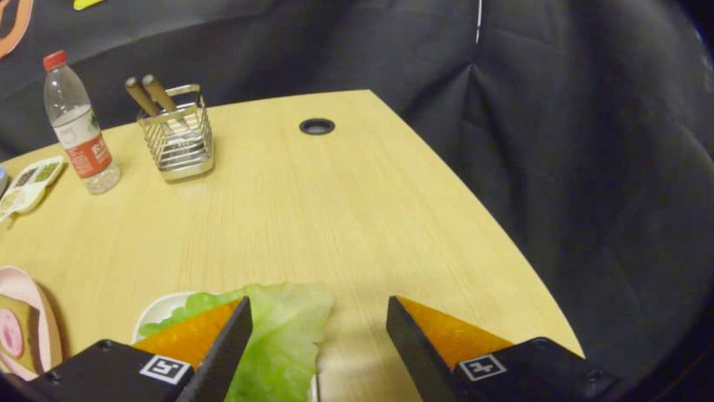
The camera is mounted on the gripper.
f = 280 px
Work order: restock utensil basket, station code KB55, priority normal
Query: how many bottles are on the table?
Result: There is one bottle.
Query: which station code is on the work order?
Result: KB55
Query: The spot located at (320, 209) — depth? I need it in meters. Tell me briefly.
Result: Looks like 0.295 m.
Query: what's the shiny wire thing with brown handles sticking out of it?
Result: It's a metal basket holding utensils.
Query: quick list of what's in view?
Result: Table, bottle, wire basket with utensils, lettuce, plates, sectioned tray, gripper jaws
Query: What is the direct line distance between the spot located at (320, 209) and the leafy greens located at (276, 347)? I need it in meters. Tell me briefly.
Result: About 0.172 m.
